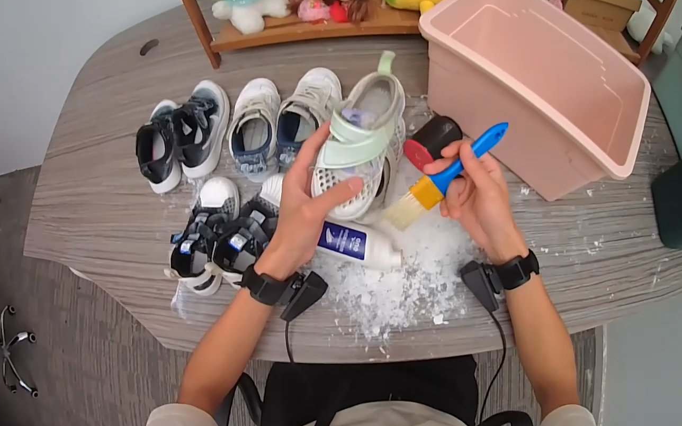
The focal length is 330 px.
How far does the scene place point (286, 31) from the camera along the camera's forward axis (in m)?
0.521

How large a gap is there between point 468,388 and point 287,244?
0.539m

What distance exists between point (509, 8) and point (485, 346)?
52.2cm

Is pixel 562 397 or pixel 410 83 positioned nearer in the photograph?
pixel 562 397

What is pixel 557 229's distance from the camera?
0.428 m

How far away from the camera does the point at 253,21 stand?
1.693 ft

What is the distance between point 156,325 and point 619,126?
77.5cm

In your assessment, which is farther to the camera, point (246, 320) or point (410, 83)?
point (410, 83)

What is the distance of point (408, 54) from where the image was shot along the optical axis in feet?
1.730

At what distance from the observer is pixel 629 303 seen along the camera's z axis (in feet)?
1.253

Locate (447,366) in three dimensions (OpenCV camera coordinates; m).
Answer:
(0.211, 0.309, 0.575)

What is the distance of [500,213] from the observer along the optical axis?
0.331 metres

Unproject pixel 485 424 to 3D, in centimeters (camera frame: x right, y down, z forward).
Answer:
(29.9, 45.2, 53.1)

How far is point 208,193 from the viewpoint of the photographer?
0.458 metres

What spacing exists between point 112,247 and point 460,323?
58.8 centimetres

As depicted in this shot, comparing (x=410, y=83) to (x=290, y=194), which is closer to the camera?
(x=290, y=194)

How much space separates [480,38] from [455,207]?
36.9cm

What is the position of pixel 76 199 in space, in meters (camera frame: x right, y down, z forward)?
(-0.565, -0.022, 0.523)

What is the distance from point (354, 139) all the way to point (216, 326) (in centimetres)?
27.4

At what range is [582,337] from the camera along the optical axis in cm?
101.5

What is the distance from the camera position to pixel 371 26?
0.513 meters
